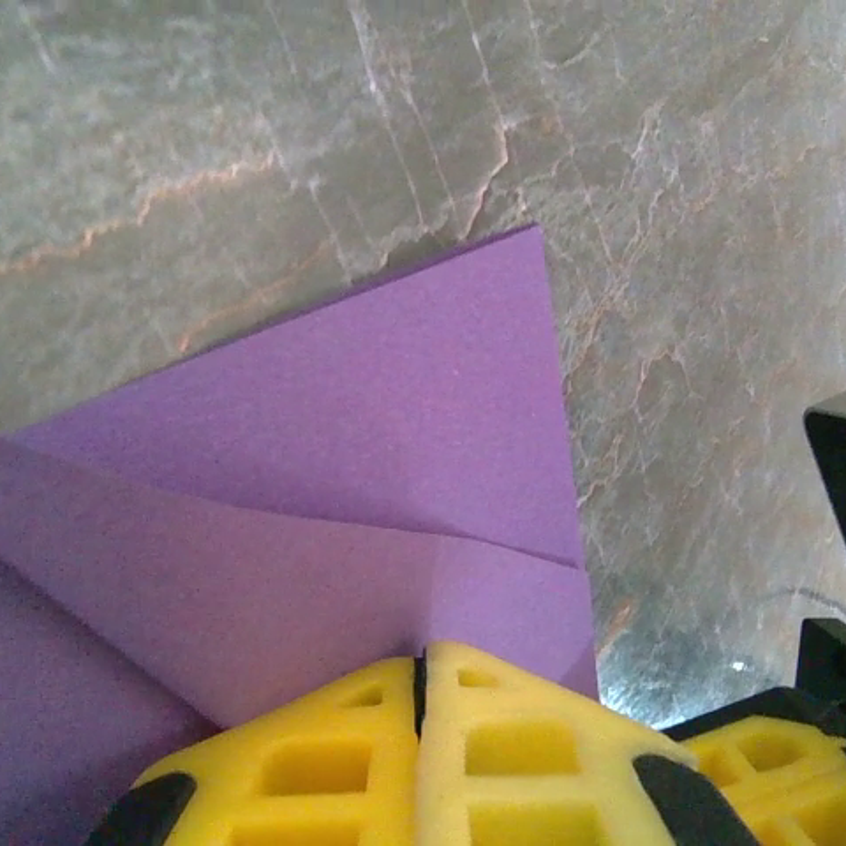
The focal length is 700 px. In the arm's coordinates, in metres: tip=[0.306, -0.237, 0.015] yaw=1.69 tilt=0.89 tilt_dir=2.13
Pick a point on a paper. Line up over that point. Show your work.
Paper: pixel (335, 492)
Where the gripper would land: (407, 670)
Gap right in the picture ≈ -0.013 m
Gap up in the picture ≈ 0.028 m
Picture right, in the arm's axes = (cos(yaw), sin(yaw)) = (cos(1.69), sin(1.69)) = (-0.119, 0.993)
Picture up, in the arm's axes = (-sin(yaw), cos(yaw)) = (-0.993, -0.119)
Move = gap right × picture right + gap up × picture up = -0.013 × (-0.119, 0.993) + 0.028 × (-0.993, -0.119) = (-0.026, -0.016) m
Goal = tip + move = (0.306, -0.237) + (-0.026, -0.016) = (0.280, -0.253) m
Distance to move = √((-0.026)² + (-0.016)²) = 0.031 m
Lined up already (within 0.02 m)? 0.031 ≥ 0.02, so no
